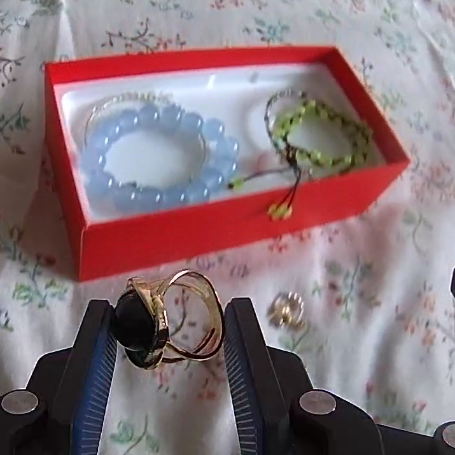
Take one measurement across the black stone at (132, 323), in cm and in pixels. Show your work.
True span: about 1.5 cm
Edge pixels: (117, 299), (148, 350)
Span in the image = sqrt((148 - 117)^2 + (350 - 299)^2) = 60 px
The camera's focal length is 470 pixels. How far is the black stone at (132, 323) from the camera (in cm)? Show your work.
Distance from the camera = focal length * true span / span in the image = 470 * 1.5 / 60 = 11.8 cm
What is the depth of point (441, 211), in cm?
28.3
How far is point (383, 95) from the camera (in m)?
0.337
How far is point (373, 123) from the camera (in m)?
0.255
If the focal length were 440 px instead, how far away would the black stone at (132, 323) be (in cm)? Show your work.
Distance from the camera = focal length * true span / span in the image = 440 * 1.5 / 60 = 11.0 cm
